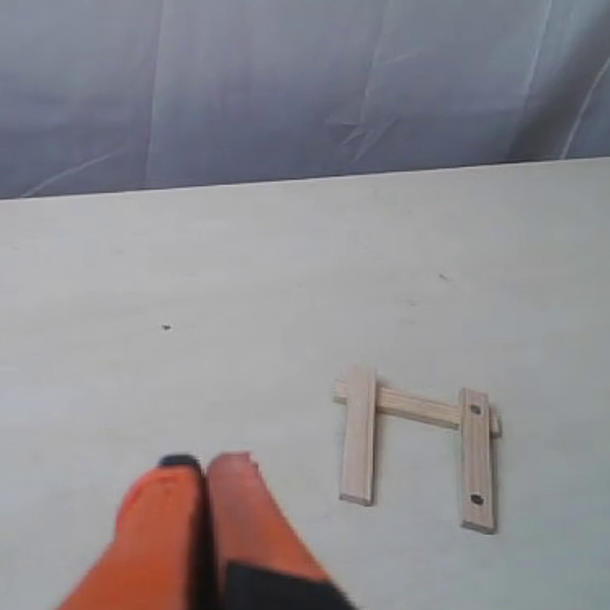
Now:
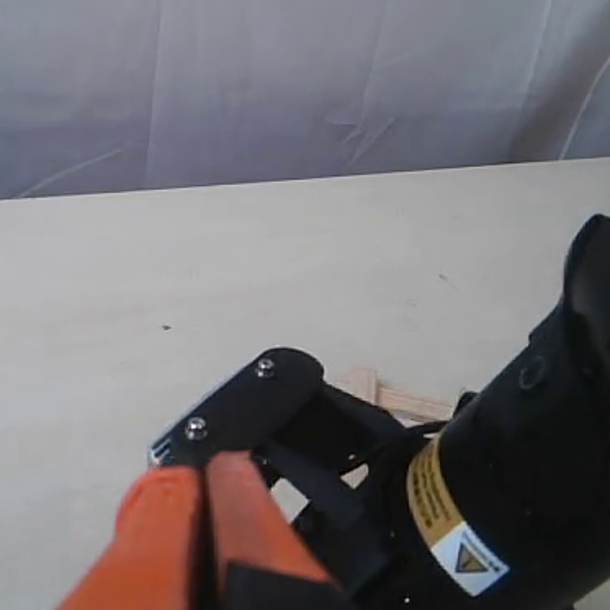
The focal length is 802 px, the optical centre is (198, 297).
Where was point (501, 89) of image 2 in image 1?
[501, 89]
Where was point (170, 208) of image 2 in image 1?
[170, 208]
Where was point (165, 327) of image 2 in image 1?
[165, 327]
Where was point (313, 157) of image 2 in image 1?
[313, 158]
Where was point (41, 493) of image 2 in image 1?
[40, 493]
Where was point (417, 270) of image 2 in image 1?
[417, 270]
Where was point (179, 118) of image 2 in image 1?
[179, 118]
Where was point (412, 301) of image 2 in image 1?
[412, 302]
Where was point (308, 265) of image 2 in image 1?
[308, 266]
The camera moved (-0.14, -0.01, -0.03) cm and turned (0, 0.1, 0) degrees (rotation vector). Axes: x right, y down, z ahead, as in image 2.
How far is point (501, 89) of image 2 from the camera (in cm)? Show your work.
Match in image 1: (501, 89)
Lens distortion: small
With the camera's turn undone = (501, 89) rotated by (0, -0.1, 0) degrees = (499, 89)
Parallax in x = 499 - 501 = -2 px, too small to triangulate
Estimated depth ≈ 99.7 cm
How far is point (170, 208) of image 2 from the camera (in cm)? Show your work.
Match in image 1: (170, 208)
Lens distortion: small
With the camera's turn undone = (170, 208) rotated by (0, -0.1, 0) degrees = (169, 208)
Parallax in x = 169 - 170 = -1 px, too small to triangulate
Estimated depth ≈ 72.9 cm
